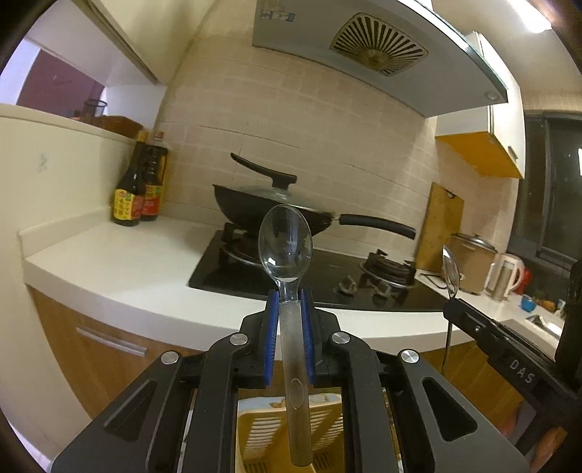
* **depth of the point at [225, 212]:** 19.5 inches.
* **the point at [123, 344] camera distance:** 9.9 inches.
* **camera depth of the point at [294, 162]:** 32.2 inches.
